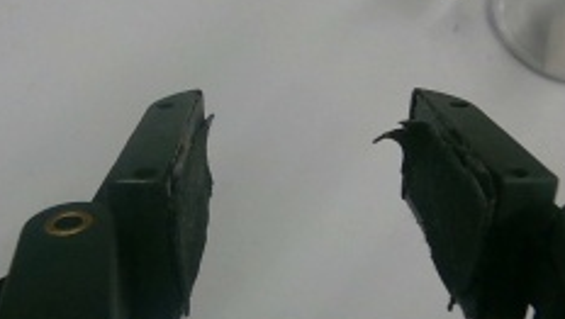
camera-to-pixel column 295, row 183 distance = 223 mm
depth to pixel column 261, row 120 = 231 mm
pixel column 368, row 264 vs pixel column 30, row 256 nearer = pixel column 30, row 256
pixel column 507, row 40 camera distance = 267 mm
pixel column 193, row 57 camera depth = 237 mm
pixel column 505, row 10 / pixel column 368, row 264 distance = 153 mm
